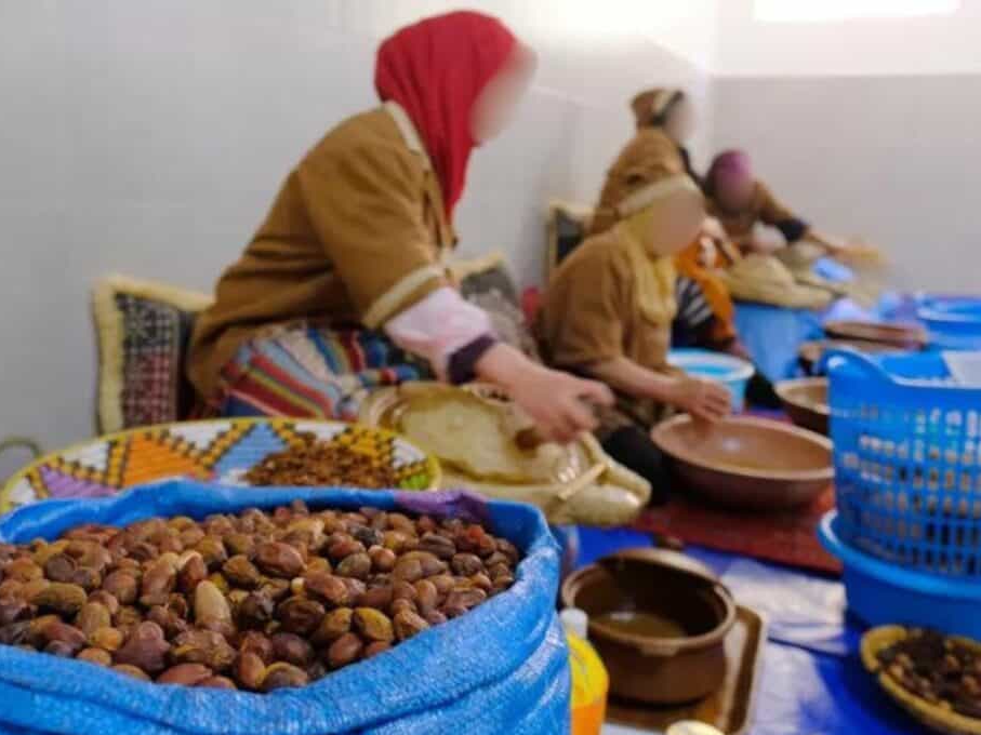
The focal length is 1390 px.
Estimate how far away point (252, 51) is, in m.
2.666
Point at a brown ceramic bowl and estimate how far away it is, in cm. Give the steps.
Position in the image: (746, 462)
Edges: (653, 439), (832, 475)
Apparent size = √((832 - 653)² + (475 - 439)²) = 183 px
Physical size ≈ 34.1 cm
Depth = focal length × physical size / apparent size = 1390 × 34.1 / 183 = 259.0 cm
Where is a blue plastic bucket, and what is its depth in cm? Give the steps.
Position in the image: (716, 371)
Edges: (672, 350), (746, 384)
Apparent size = √((746 - 672)² + (384 - 350)²) = 81 px
Physical size ≈ 21.1 cm
Depth = focal length × physical size / apparent size = 1390 × 21.1 / 81 = 362.1 cm
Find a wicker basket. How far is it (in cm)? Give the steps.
Position in the image: (555, 497)
Edges: (367, 402), (639, 510)
Apparent size = √((639 - 367)² + (510 - 402)²) = 293 px
Physical size ≈ 42.7 cm
Depth = focal length × physical size / apparent size = 1390 × 42.7 / 293 = 202.6 cm
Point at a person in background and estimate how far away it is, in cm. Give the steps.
Position in the image: (381, 251)
Edges: (304, 414), (487, 15)
Apparent size = √((487 - 304)² + (414 - 15)²) = 439 px
Physical size ≈ 74.7 cm
Depth = focal length × physical size / apparent size = 1390 × 74.7 / 439 = 236.5 cm
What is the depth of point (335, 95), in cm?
296.2
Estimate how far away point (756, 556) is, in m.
2.285
